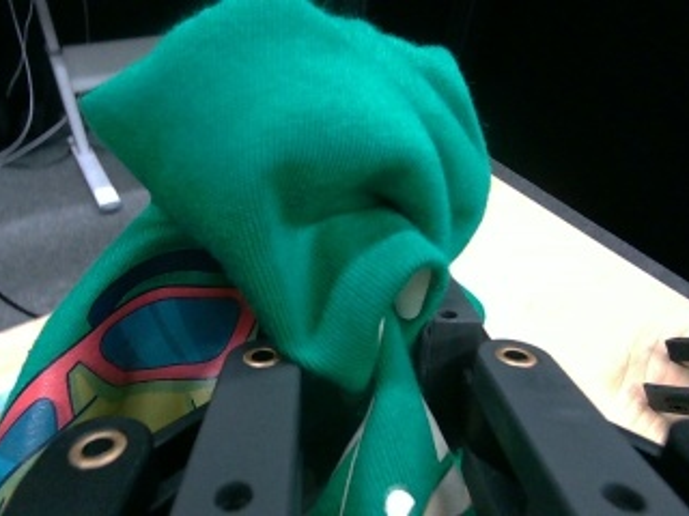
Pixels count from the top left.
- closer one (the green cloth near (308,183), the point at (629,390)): the green cloth near (308,183)
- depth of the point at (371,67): 7.6 cm
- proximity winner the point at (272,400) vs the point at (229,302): the point at (272,400)
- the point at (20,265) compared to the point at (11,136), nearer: the point at (20,265)
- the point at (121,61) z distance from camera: 155.7 cm
